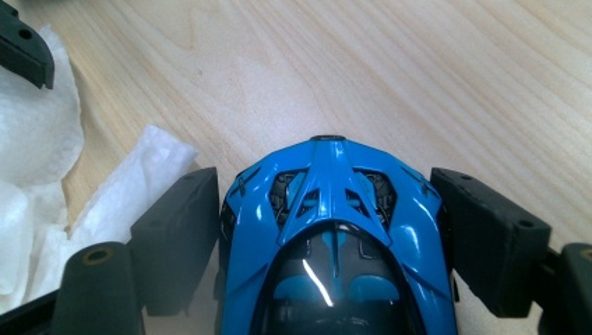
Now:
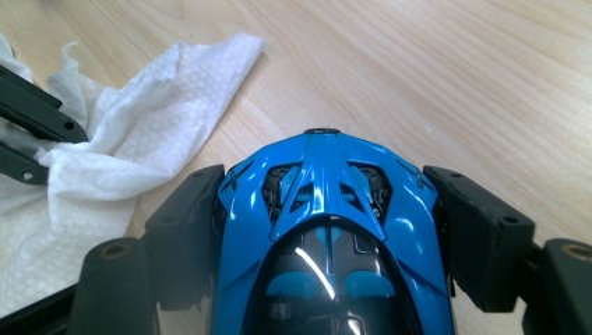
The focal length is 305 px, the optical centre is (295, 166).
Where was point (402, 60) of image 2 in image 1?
[455, 119]
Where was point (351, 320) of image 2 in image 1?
moved
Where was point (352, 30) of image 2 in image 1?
[395, 72]
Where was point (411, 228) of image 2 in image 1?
moved
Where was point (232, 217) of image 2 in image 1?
moved
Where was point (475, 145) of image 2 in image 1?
hidden
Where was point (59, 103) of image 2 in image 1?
moved
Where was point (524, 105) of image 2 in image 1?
out of view
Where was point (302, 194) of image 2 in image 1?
moved
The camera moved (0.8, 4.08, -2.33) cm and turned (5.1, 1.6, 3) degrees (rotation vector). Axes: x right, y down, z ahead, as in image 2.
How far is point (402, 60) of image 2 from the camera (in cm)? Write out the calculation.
In image 1: (455, 119)
Lens distortion: small
Without the rotation = (455, 119) rotated by (-5.1, -1.6, -3) degrees = (441, 139)
Parallax in y = 139 - 60 = 79 px
Pixels from centre = 139 - 166 = -27 px
Depth = (focal length * move down - pixels from centre * move ahead) / parallax = (305 * 4.08 - (-27) * (-2.33)) / 79 = (1244.4 - 62.91) / 79 = 1181.49 / 79 = 15.0 cm
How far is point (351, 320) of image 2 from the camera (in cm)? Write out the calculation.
In image 1: it moved, so can't triangulate
Estimated depth ~ 6.3 cm
